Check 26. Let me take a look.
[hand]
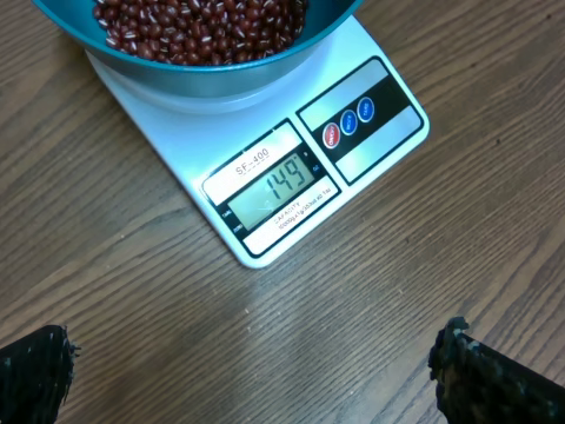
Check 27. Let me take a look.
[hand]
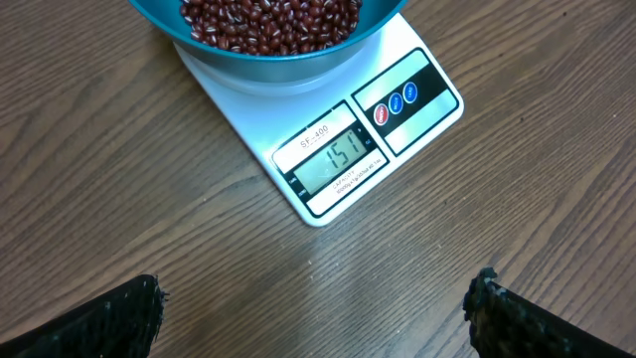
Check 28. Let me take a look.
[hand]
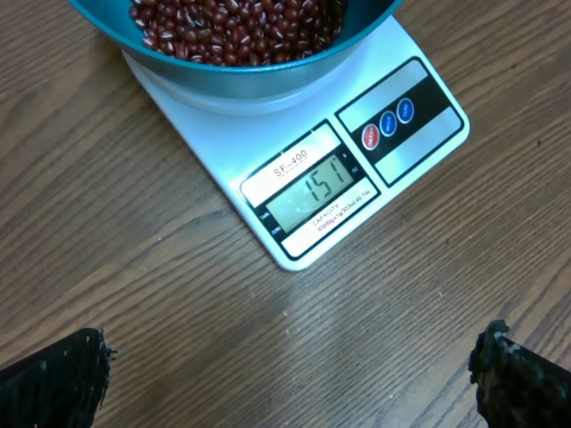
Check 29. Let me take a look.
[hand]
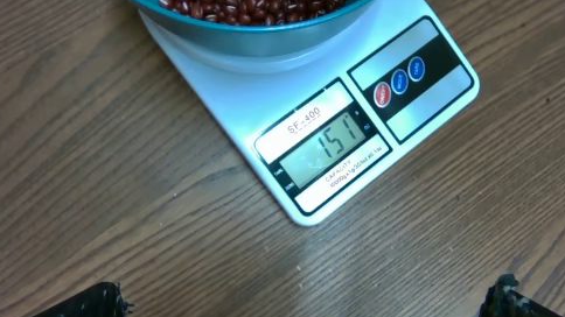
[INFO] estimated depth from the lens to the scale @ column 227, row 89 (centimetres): 22.6
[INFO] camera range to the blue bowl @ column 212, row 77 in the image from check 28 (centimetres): 15.2
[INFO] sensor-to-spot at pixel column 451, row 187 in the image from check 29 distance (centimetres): 24.0
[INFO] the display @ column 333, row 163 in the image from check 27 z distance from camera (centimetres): 22.6
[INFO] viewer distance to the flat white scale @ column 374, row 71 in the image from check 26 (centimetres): 24.6
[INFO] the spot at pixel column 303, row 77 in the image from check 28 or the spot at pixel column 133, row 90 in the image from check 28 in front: spot at pixel column 303, row 77 in the image from check 28
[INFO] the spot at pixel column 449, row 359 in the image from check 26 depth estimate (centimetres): 9.4
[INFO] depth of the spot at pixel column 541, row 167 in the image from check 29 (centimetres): 24.4
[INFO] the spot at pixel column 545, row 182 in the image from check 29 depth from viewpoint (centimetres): 24.2
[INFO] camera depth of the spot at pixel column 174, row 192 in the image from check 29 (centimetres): 23.5
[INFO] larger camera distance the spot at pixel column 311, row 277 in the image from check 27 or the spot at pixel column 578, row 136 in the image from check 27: spot at pixel column 578, row 136 in the image from check 27
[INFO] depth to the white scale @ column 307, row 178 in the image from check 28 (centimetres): 22.6
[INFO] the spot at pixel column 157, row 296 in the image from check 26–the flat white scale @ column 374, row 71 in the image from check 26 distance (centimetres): 19.4
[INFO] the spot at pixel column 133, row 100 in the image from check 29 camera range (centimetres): 24.6
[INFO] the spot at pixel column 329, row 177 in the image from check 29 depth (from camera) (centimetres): 22.3
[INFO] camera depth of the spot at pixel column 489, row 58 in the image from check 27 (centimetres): 27.1
